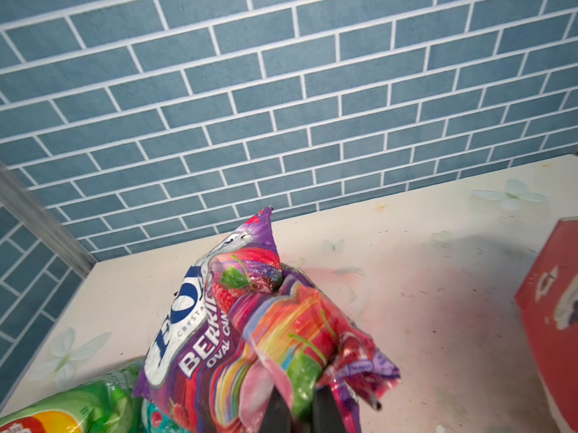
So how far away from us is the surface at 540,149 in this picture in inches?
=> 21.7 inches
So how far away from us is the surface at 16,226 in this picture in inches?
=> 19.1 inches
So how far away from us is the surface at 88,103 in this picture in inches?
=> 16.8 inches
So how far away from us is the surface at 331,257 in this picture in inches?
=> 17.3 inches
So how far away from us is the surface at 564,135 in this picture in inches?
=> 21.1 inches
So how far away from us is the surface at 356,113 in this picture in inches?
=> 18.5 inches
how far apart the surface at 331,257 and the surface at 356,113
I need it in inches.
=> 10.1 inches
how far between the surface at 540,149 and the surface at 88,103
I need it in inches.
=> 36.1 inches
